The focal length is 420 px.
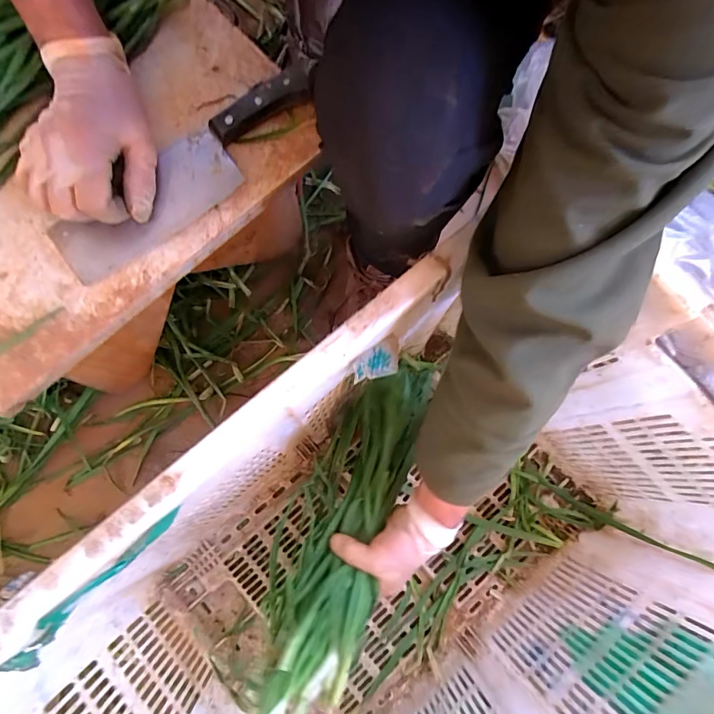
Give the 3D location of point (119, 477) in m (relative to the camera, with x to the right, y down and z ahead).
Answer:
(-0.379, 0.193, 0.646)

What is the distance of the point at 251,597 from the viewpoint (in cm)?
60.9

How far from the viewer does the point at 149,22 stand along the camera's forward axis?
1.343ft

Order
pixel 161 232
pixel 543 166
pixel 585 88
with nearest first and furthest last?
1. pixel 585 88
2. pixel 543 166
3. pixel 161 232

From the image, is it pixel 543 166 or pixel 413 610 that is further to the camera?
pixel 413 610

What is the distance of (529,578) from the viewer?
66.2cm

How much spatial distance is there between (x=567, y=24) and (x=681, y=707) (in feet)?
1.813

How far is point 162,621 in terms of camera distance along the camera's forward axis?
1.838 ft

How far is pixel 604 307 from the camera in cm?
30.4

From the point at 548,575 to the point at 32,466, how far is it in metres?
0.818

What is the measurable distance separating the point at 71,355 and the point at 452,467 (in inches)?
14.21

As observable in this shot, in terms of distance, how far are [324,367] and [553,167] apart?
0.195 meters

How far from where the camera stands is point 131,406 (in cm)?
66.3

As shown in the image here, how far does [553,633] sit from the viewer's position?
0.559m

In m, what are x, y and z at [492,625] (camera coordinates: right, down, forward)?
(0.205, 0.408, 0.632)

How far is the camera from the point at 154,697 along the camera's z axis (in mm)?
462

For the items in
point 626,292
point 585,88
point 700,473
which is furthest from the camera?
point 700,473

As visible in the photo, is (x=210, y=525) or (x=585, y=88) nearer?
(x=585, y=88)

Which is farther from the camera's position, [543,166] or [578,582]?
[578,582]

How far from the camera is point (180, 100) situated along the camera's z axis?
406mm

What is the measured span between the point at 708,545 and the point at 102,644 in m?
0.714

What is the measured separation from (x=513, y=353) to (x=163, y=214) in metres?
0.323

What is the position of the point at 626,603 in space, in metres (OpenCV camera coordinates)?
(0.332, 0.306, 0.524)
